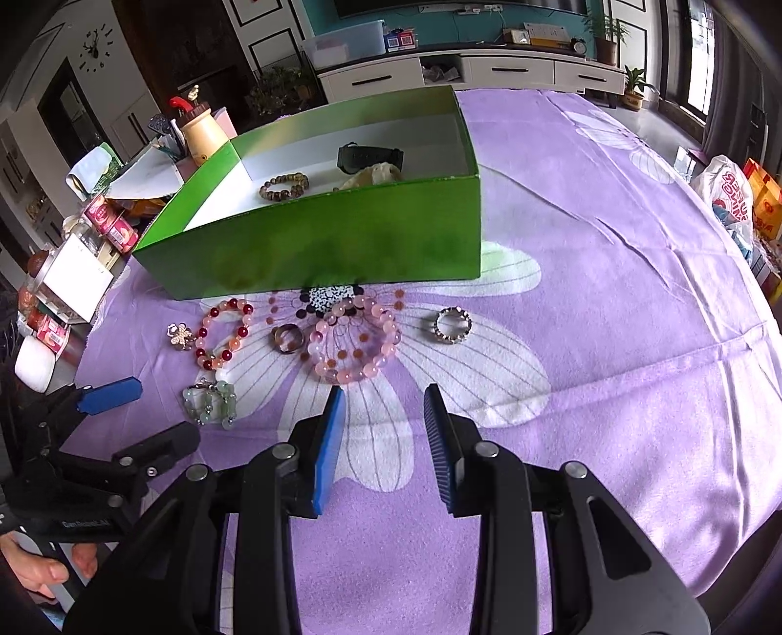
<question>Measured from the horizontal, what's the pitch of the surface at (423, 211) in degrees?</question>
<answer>89 degrees</answer>
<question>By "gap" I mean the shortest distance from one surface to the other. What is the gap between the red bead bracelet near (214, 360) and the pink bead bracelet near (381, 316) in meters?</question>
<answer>0.054 meters</answer>
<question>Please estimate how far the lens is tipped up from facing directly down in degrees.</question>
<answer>36 degrees</answer>
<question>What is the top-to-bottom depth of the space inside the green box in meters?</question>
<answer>0.070 meters</answer>
